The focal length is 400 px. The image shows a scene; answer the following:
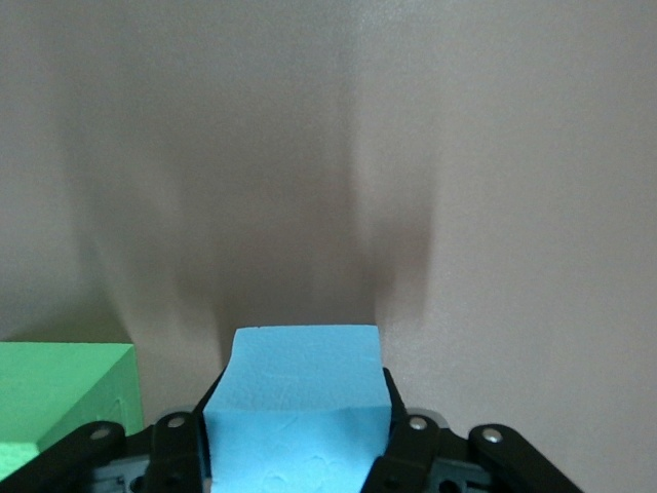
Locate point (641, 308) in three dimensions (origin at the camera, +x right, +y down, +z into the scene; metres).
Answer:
(0.133, 0.025, 0.170)

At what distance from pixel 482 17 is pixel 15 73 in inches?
6.78

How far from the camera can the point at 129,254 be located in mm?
162

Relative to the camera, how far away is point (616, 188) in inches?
6.22

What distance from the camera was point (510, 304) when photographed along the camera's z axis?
0.554 ft

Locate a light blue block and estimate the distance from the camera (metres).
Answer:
(297, 412), 0.113 metres

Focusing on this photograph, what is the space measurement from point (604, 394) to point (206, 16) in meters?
0.229

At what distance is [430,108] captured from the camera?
150mm

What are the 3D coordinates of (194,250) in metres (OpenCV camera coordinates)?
(-0.056, 0.000, 0.162)

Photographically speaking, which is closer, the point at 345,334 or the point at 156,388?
the point at 345,334

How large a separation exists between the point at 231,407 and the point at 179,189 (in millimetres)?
86

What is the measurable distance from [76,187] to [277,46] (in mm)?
95

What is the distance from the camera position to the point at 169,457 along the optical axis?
0.092 m

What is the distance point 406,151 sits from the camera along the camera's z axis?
6.05 inches

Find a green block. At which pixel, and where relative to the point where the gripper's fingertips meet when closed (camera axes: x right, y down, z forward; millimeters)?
[58, 395], offset (-82, -13, -32)

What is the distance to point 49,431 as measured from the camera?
4.61 inches

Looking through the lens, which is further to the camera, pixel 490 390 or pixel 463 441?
pixel 490 390

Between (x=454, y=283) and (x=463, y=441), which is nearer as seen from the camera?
(x=463, y=441)

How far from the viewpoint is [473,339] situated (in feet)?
0.565
